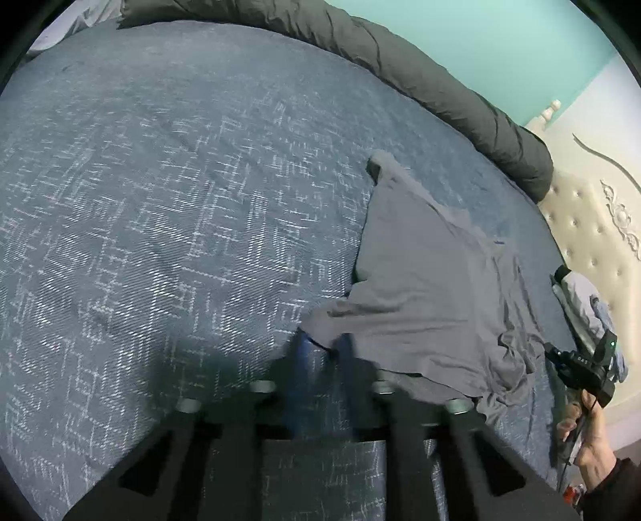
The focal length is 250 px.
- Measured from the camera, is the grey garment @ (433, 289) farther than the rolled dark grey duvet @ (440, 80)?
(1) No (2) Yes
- 1
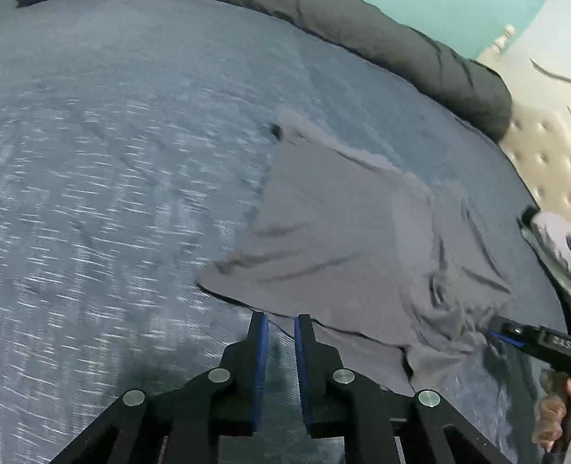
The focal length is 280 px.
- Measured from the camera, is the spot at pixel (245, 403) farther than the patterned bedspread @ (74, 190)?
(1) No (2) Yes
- 1
